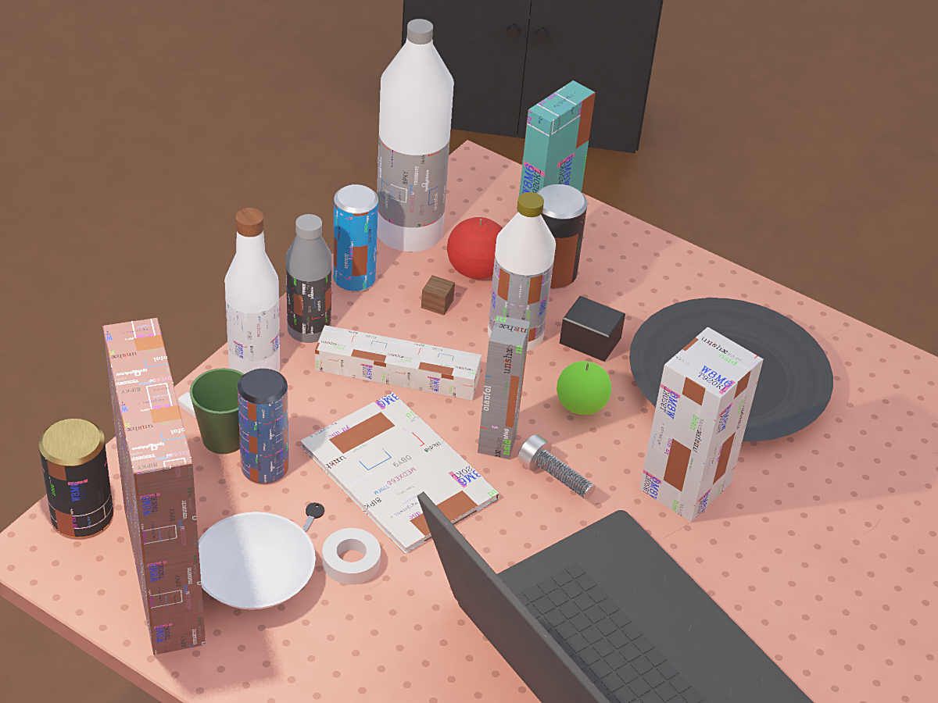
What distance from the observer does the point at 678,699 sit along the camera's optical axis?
5.517ft

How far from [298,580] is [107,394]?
1.45 m

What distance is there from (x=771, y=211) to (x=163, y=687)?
89.16 inches

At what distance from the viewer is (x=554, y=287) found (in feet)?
6.97

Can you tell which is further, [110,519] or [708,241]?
[708,241]

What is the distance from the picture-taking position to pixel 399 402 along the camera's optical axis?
1956mm

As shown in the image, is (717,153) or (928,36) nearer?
(717,153)

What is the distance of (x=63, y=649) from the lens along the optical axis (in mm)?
2698

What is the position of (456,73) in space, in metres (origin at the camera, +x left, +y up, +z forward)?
(0.028, 0.602, 3.653)

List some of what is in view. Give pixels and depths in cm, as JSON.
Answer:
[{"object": "bowl", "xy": [255, 560], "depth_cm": 178.4}]

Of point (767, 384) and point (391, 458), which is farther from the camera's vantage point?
point (767, 384)

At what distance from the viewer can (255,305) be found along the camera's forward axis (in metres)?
1.89

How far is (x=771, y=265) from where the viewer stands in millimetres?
3495

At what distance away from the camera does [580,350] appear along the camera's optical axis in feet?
6.72

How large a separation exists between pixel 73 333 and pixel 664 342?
1525 millimetres

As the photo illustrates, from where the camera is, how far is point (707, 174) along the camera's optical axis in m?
3.70

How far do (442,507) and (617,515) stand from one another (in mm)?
191

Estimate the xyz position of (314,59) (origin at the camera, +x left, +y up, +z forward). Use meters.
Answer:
(0.358, 0.677, 3.920)
